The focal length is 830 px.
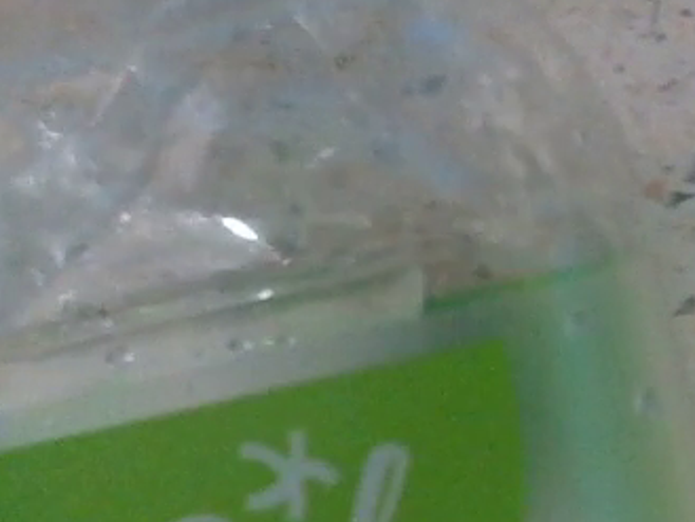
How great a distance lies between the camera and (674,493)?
9.2 centimetres

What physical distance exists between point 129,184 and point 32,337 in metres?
0.024

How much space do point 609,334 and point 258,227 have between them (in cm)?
4.5

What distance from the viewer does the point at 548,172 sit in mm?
99

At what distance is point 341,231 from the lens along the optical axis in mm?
105

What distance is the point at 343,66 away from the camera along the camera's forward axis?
105 mm

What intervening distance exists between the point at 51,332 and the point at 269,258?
0.031m

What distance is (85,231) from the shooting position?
113 mm

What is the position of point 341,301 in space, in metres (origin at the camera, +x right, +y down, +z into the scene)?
(-0.001, 0.005, 0.103)

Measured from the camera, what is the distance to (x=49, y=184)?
11.4 centimetres

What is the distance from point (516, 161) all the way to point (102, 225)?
54 millimetres

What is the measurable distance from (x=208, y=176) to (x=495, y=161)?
37mm

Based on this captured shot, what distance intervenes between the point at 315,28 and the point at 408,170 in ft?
0.071

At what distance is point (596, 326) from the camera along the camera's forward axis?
94 mm

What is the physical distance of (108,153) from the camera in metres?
0.112

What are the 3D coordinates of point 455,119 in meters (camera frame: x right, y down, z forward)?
(0.013, -0.017, 0.101)

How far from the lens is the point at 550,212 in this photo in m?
0.098

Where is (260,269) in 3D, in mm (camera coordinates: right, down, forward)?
(-11, 1, 107)
